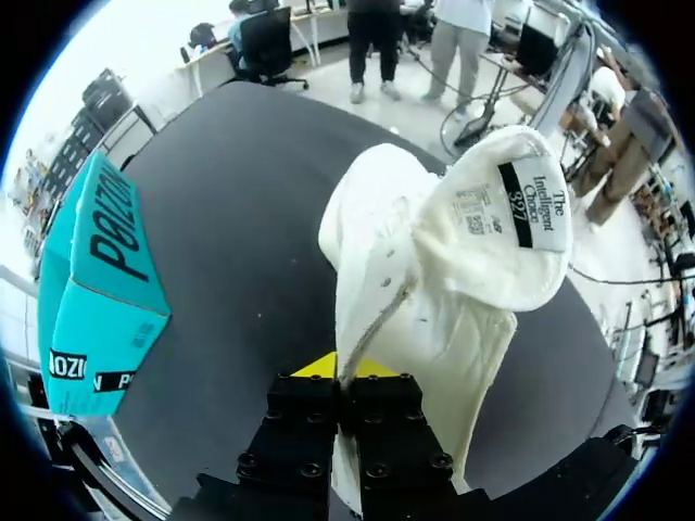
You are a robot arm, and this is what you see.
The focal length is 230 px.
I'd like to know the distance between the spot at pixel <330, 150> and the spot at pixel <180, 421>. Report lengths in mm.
422 mm

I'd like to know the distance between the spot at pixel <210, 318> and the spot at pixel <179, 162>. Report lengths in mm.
347 mm

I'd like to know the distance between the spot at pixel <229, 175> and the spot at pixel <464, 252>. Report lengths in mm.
335 mm

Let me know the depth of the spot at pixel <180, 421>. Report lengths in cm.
17.8 cm

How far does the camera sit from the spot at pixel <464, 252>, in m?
0.114 m

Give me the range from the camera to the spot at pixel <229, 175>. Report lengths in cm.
30.0 cm

